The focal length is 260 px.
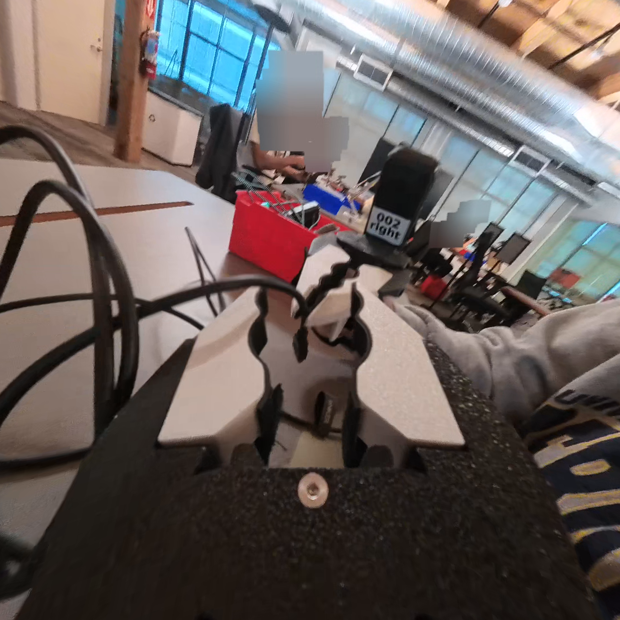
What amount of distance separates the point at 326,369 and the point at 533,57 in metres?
6.206

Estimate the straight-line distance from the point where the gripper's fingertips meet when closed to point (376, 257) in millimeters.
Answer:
103

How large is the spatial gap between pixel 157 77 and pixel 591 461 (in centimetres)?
594.7

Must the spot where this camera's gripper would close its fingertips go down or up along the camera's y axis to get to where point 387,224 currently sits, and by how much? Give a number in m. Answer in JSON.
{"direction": "up", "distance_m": 0.069}

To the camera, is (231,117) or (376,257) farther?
(231,117)

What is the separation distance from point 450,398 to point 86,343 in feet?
0.379

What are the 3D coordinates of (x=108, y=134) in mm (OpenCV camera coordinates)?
(-2840, -2467, 3663)

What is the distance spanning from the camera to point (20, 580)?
106mm

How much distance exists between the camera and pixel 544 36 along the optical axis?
10.337ft

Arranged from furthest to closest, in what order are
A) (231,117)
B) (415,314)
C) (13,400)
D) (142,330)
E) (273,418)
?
(231,117) → (415,314) → (142,330) → (273,418) → (13,400)

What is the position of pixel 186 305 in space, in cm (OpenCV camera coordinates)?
(-13.9, -0.5, 29.3)

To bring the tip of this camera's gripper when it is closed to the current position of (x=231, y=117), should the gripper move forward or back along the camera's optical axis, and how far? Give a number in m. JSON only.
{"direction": "forward", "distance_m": 1.541}

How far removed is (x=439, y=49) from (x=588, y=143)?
266.3cm

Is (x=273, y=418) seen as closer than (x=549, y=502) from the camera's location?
No

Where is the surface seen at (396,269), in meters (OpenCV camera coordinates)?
(0.076, -0.035, 0.229)

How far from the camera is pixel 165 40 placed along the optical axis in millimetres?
4153

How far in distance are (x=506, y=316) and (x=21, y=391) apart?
3.030 meters

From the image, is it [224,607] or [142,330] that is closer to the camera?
[224,607]

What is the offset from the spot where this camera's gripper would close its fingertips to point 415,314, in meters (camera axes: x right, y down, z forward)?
(0.139, 0.021, 0.191)

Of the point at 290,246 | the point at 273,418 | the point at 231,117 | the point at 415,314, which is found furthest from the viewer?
the point at 231,117

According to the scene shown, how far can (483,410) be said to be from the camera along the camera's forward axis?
2.70 inches

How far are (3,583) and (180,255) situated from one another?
0.340 meters

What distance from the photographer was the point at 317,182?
238.5 centimetres

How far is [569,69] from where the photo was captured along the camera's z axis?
12.185 feet

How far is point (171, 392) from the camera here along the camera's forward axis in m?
0.073

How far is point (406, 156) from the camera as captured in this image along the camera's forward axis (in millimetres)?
213

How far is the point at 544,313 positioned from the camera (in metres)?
2.341
